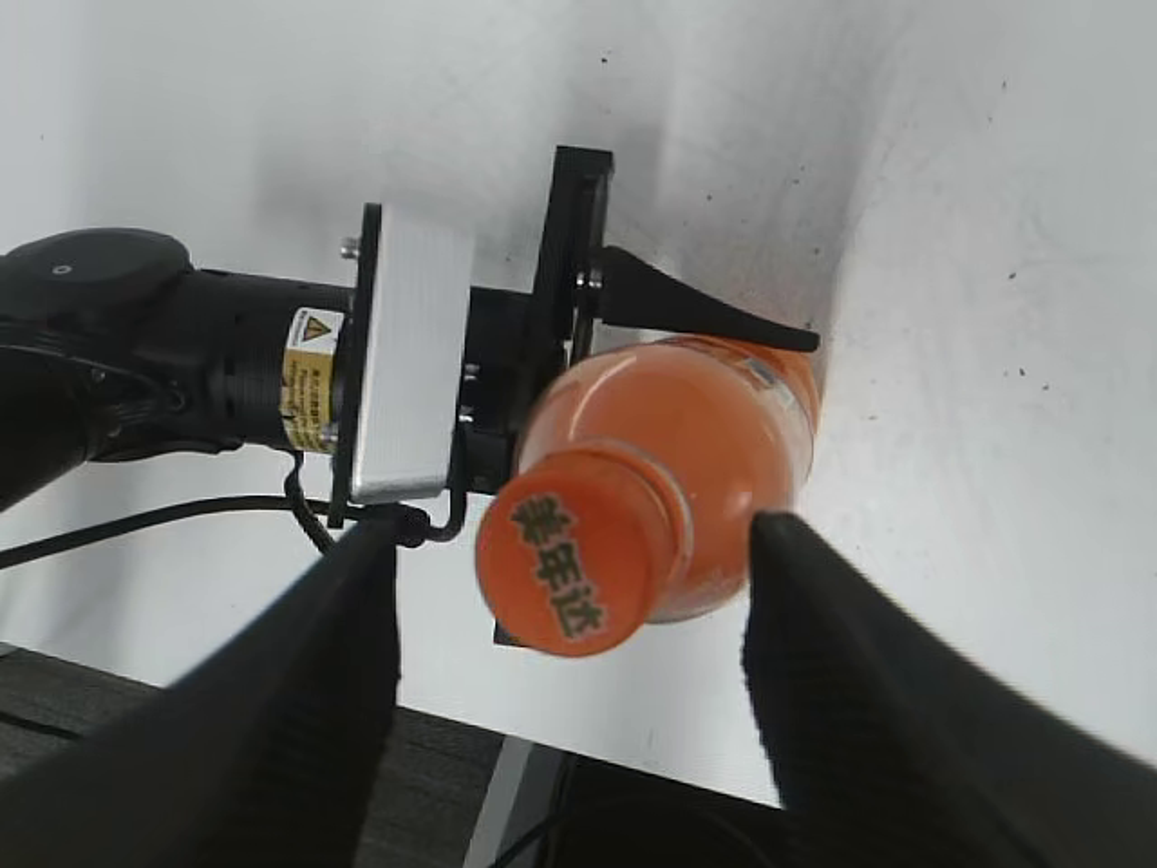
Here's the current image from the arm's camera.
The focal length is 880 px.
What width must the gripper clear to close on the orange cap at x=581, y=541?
3.3 cm
